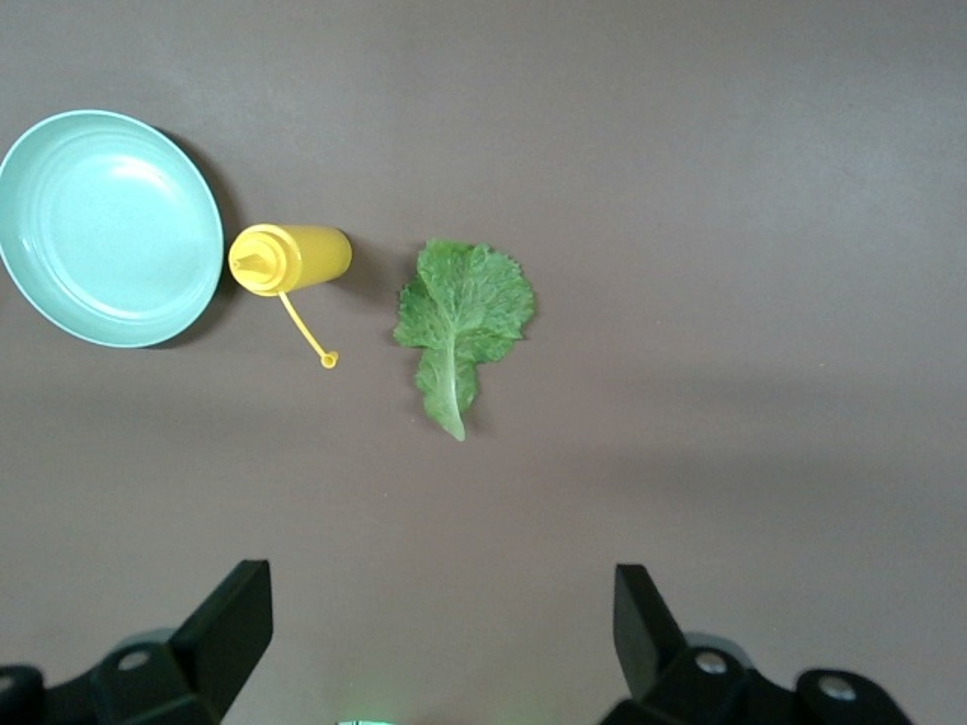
> Suppose the green lettuce leaf is moved to where the yellow squeeze bottle near [277, 260] now sits. Which way does it go in the image, right or left?
[A] right
[B] left
[B]
> Looking from the camera, on which side of the yellow squeeze bottle near [277, 260] would you fail to find the green lettuce leaf, left or right?
[A] left
[B] right
[A]
